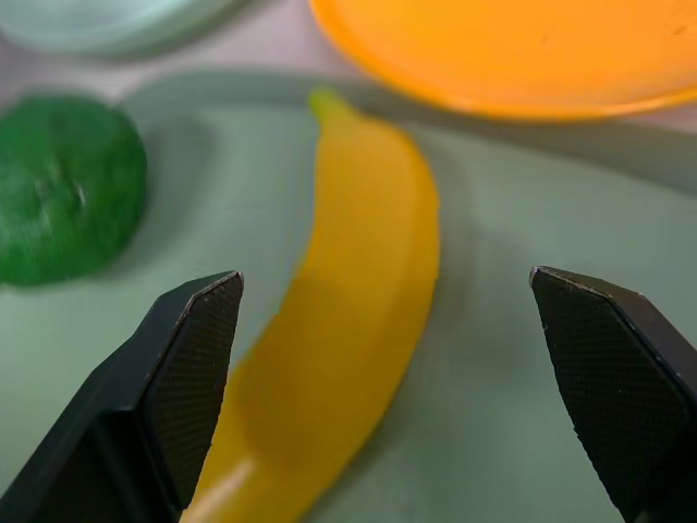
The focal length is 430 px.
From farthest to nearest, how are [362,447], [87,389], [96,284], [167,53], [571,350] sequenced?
[167,53], [96,284], [362,447], [571,350], [87,389]

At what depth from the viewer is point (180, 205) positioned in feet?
0.543

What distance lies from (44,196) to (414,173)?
0.376 feet

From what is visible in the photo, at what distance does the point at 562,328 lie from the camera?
3.43 inches

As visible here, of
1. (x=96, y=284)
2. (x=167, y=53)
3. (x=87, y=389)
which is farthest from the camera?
(x=167, y=53)

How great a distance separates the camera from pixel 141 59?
0.685 ft

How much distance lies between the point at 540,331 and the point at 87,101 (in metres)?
0.162

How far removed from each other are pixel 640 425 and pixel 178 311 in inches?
2.98

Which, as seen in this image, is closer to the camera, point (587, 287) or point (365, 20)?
point (587, 287)

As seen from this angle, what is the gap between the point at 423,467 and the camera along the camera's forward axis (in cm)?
10.8

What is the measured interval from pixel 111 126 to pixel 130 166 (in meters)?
0.014

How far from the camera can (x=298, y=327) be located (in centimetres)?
10.2

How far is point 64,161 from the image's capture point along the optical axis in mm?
135

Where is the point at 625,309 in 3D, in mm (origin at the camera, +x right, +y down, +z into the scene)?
(47, 8, 70)

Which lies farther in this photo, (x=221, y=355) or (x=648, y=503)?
(x=221, y=355)

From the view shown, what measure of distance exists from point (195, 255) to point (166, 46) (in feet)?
0.397

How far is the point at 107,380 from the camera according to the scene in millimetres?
60

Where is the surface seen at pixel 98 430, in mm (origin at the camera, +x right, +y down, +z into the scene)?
(-32, 22, 55)

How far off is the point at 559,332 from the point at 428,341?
40mm

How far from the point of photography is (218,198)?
0.162 metres

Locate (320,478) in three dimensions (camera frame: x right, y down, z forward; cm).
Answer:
(-0.5, 4.7, 9.1)

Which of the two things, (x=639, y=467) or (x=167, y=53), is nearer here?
(x=639, y=467)

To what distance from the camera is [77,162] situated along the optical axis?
0.450 feet
